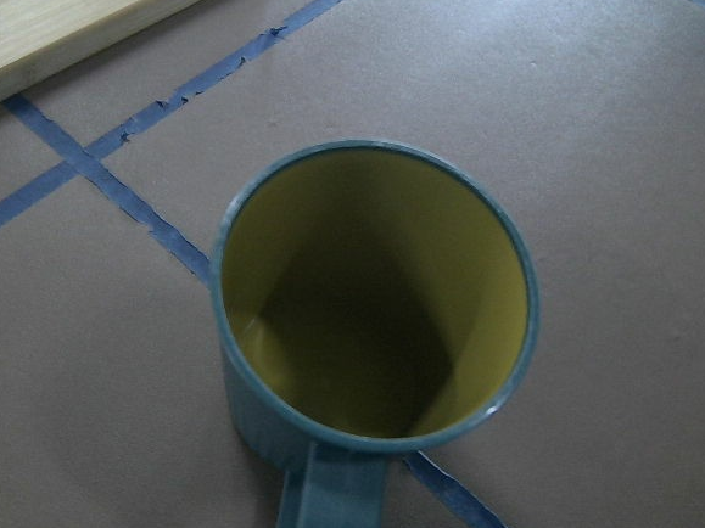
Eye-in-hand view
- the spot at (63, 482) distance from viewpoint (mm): 187
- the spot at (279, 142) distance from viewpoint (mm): 272
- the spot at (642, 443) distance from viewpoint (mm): 236
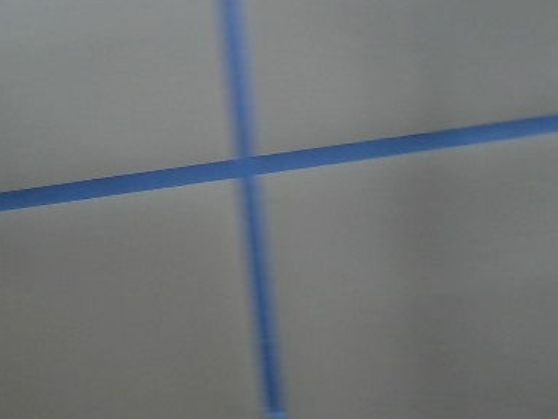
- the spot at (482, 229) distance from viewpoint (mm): 356
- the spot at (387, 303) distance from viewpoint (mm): 357
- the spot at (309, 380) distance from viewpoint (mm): 357
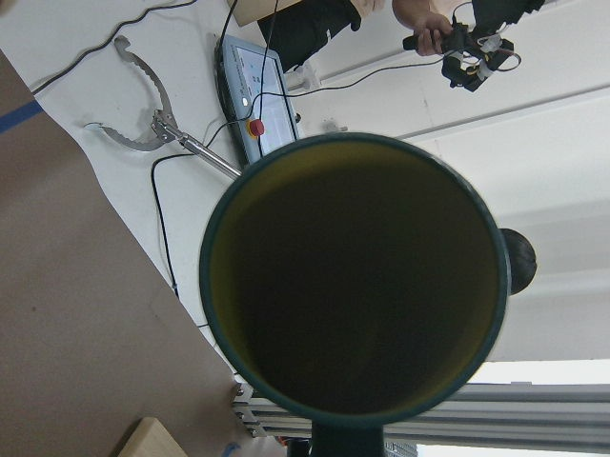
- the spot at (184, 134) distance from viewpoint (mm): 638
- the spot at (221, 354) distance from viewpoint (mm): 509
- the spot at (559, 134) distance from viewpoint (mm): 2133
